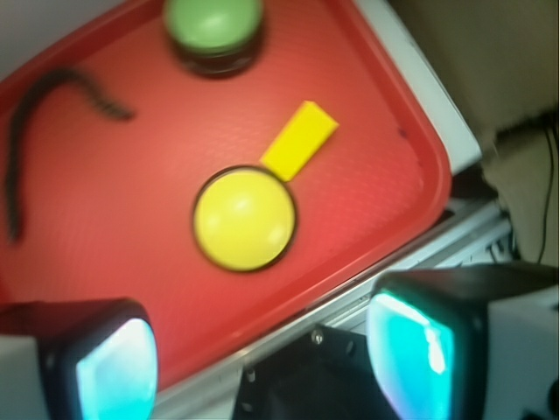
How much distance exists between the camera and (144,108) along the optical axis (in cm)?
25.3

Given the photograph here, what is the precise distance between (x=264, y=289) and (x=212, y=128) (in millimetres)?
148

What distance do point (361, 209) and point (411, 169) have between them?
0.06 m

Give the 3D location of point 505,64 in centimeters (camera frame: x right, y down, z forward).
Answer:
(19.4, -12.2, 21.1)

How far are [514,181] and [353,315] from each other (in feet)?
0.64

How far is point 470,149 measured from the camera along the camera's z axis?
26.4cm

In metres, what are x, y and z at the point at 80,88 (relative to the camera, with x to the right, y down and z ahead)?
(-0.170, -0.115, 0.253)

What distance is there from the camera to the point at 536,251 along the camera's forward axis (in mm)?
247

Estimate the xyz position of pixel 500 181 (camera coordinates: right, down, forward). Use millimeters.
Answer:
(214, -30, 248)

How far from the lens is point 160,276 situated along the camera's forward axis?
0.814 feet

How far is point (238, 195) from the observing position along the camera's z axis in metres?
0.23

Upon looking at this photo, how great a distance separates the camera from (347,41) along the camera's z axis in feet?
0.85

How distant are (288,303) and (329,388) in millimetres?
70

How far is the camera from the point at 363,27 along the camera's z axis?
245 mm

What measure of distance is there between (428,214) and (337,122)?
0.11m

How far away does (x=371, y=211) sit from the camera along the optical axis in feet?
0.83

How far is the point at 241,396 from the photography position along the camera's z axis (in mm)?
230

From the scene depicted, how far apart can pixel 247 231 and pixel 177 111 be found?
0.413ft
